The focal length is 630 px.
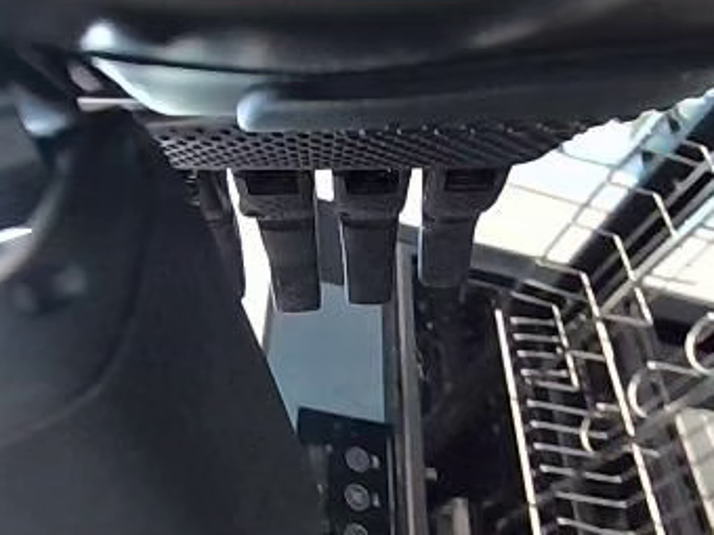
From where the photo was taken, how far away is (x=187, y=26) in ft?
0.17

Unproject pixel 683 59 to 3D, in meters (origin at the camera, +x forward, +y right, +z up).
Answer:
(0.059, 0.031, 0.020)

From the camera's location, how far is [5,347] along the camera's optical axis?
0.171 feet

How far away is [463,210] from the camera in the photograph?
0.14 m

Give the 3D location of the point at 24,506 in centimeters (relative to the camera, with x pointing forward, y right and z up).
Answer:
(5.6, -2.9, -2.1)

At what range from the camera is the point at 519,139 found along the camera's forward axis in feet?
0.28

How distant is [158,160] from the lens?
0.214ft

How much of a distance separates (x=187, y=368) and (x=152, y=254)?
1.2cm

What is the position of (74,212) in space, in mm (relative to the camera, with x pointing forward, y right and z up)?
(55, -24, 5)

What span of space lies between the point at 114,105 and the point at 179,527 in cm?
4.3

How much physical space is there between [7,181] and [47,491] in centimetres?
2.7

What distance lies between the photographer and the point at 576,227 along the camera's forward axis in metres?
0.58

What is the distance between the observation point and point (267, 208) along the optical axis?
13.2 cm

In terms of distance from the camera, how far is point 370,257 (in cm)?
16.0

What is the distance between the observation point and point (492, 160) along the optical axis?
9.3cm

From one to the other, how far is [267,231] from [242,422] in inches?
2.81

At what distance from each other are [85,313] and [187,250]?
14mm
